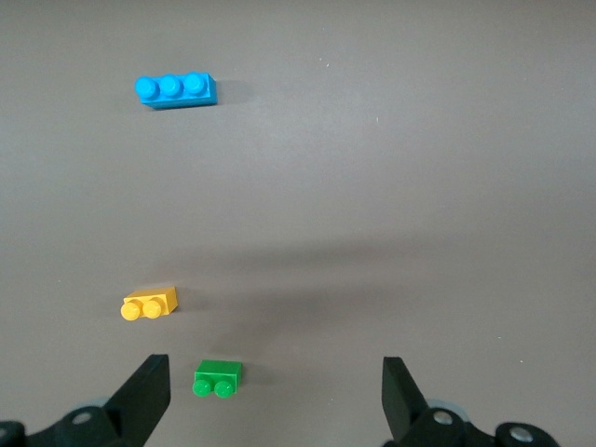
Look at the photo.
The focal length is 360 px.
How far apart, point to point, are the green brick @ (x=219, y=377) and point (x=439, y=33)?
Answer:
Best guess: 57.9 centimeters.
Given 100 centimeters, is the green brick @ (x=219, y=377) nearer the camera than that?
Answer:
Yes
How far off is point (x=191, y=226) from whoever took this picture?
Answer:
Around 53.6 centimeters.
